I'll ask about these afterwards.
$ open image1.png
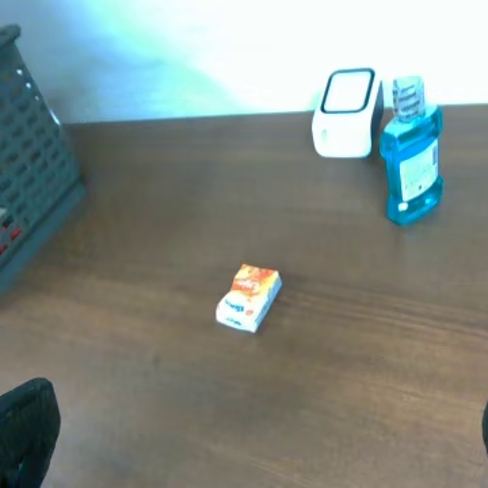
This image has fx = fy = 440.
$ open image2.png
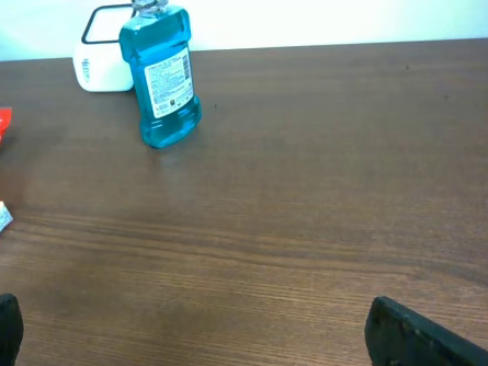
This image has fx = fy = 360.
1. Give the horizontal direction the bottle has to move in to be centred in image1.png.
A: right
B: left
B
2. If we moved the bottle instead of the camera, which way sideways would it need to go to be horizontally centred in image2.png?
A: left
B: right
B
